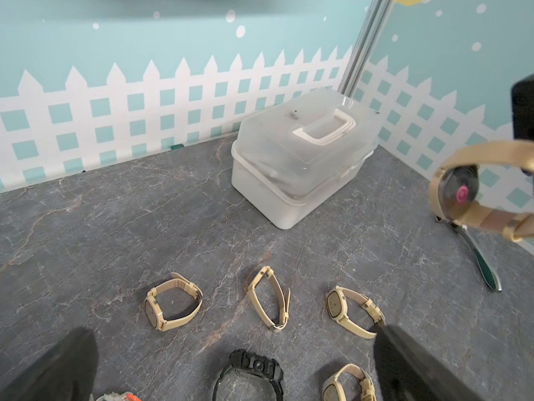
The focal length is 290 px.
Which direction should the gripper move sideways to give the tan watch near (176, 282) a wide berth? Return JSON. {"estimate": "right"}
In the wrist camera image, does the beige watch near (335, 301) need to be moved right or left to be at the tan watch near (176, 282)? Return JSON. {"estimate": "left"}
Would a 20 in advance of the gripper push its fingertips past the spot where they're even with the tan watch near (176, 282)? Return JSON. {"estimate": true}
